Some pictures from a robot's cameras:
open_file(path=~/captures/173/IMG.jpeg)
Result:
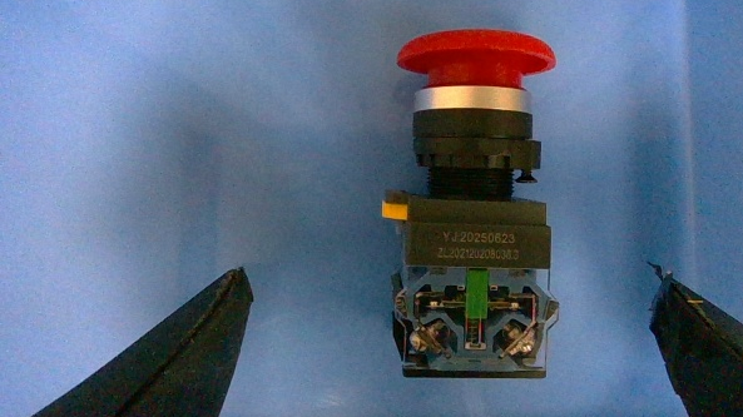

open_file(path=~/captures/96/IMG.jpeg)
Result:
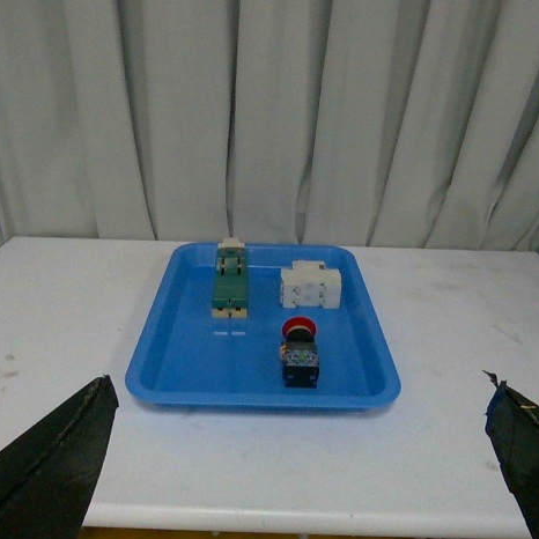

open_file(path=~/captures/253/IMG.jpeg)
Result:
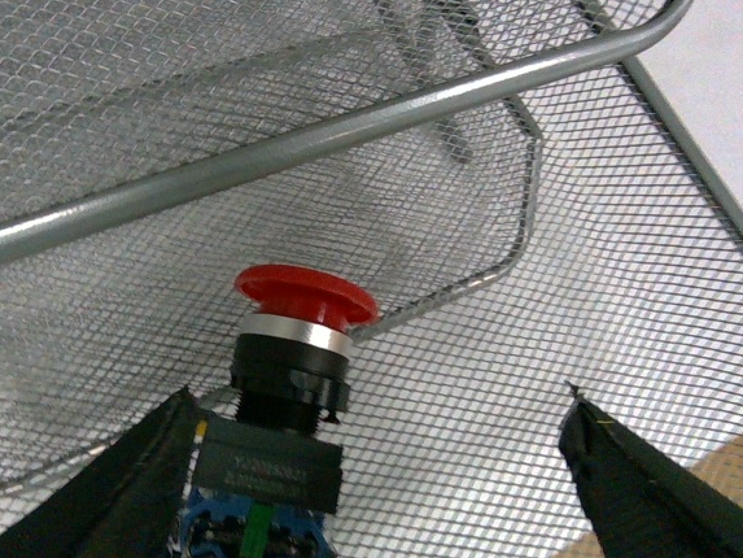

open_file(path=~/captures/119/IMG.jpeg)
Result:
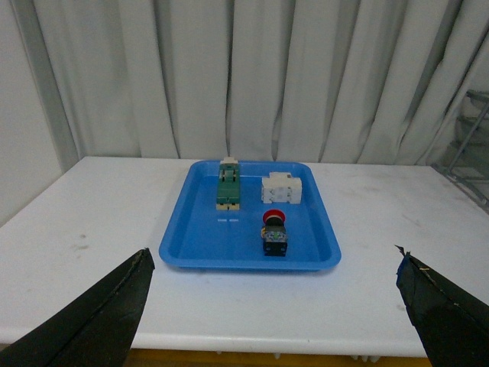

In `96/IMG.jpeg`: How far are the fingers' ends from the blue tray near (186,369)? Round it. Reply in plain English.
About 41 centimetres straight-line.
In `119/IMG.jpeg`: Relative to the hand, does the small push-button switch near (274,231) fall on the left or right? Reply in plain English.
Going by the photo, right.
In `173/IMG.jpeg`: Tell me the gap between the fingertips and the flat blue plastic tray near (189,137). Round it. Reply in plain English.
About 8 centimetres from the flat blue plastic tray near (189,137).
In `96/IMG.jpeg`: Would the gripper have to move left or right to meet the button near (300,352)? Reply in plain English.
Going by the photo, right.
